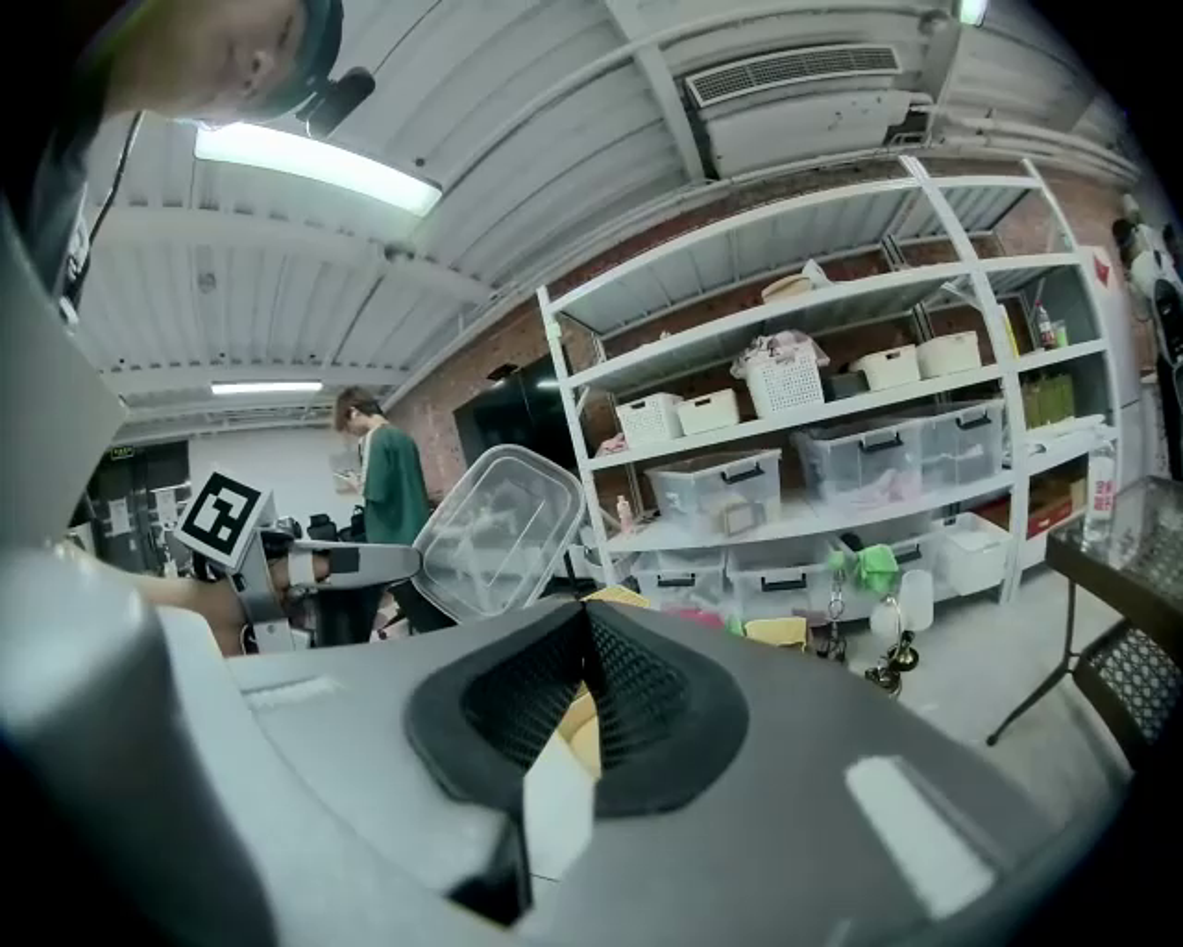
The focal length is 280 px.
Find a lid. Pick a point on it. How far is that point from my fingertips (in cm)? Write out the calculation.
Where the fingertips would meet: pixel (569, 598), depth ≈ 10.7 cm
Lid: pixel (494, 541), depth ≈ 25.4 cm
Forward = object depth - fingertip depth = 25.4 - 10.7 = 14.7 cm
Right of the fingertips ≈ -8.0 cm
Down from the fingertips ≈ 1.8 cm
Distance = √(forward² + right² + down²) = √(14.7² + (-8.0)² + 1.8²) = 16.8 cm
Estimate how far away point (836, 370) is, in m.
1.182
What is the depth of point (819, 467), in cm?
95.8
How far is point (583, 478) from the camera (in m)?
1.356
